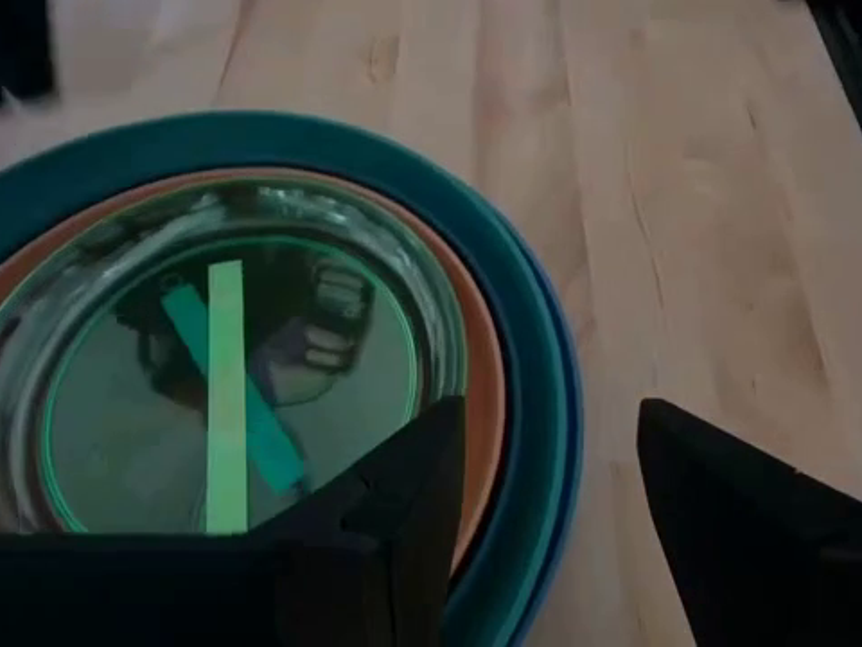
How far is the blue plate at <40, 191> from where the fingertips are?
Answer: ~23 cm
